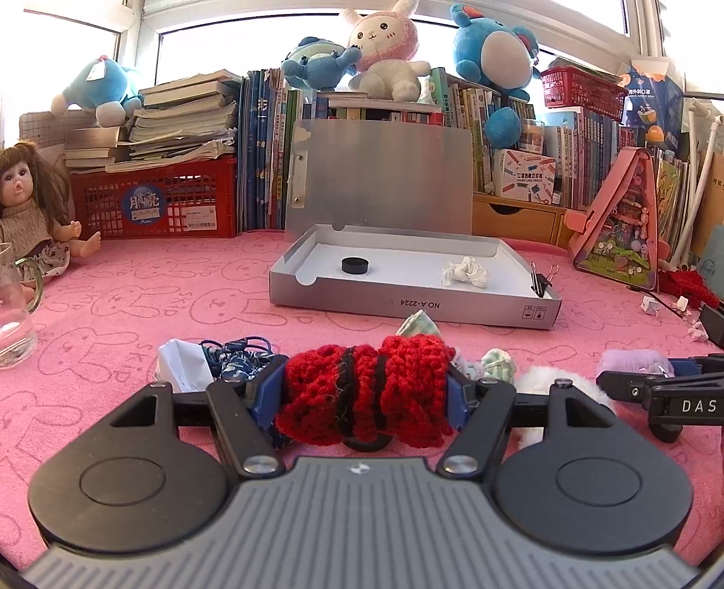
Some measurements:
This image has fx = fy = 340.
Going by depth from the camera, is the spot at (251,521) the nearer one relative to the white folded paper located at (181,364)? Not visible? Then just say "skip".
Answer: yes
Point to a black disc, then give the depth in cm. Not visible? Then just say "skip".
Answer: (354,265), 41.5 centimetres
